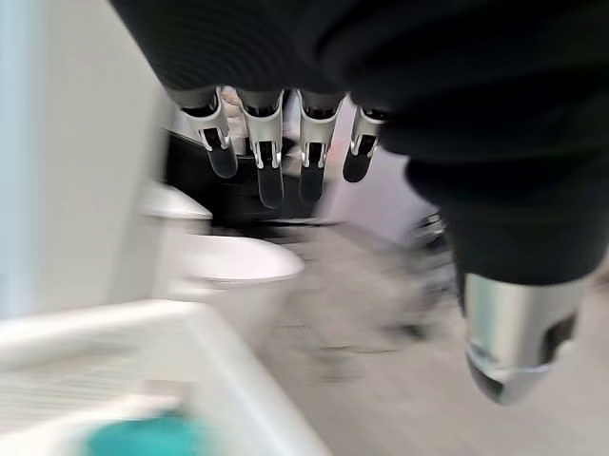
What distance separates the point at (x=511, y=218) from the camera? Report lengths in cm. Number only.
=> 7.3
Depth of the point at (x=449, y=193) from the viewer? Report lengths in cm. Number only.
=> 7.9
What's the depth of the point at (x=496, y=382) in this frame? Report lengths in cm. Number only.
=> 10.7
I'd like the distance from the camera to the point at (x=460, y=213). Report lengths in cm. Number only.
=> 8.0
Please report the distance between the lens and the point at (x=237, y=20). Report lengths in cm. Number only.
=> 6.6
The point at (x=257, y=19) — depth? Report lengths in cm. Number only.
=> 6.6
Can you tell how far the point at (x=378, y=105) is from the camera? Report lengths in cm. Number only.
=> 7.5
